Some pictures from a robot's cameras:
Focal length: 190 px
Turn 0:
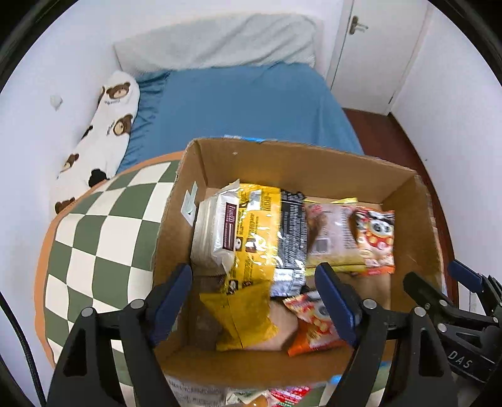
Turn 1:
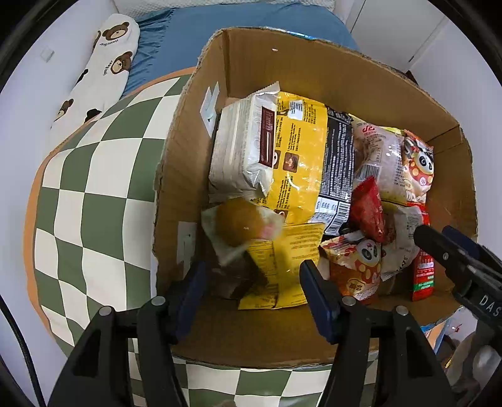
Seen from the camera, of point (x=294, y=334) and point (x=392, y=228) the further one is point (x=392, y=228).
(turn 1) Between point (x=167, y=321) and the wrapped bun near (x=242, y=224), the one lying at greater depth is the wrapped bun near (x=242, y=224).
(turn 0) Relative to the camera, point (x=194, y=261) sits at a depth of 8.3 inches.
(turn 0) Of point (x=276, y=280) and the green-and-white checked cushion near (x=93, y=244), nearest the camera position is point (x=276, y=280).
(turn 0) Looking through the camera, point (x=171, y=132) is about 31.8 inches away.
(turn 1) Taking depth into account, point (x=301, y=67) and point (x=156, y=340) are 8.4 inches apart.
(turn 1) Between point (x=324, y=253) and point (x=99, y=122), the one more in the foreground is point (x=324, y=253).
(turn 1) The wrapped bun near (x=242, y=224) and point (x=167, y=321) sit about 3.7 inches from each other.
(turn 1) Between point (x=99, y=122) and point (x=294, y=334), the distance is 14.9 inches.
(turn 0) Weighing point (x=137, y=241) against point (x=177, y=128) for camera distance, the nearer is point (x=137, y=241).
